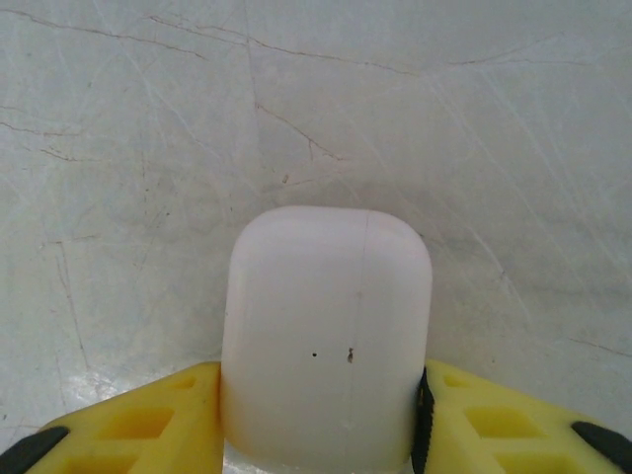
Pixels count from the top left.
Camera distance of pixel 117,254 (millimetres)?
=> 106mm
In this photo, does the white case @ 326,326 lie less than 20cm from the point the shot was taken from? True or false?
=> true
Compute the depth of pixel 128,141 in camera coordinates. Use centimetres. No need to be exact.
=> 11cm
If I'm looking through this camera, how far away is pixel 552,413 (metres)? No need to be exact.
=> 0.07m
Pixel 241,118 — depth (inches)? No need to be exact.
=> 4in
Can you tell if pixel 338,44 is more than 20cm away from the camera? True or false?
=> false
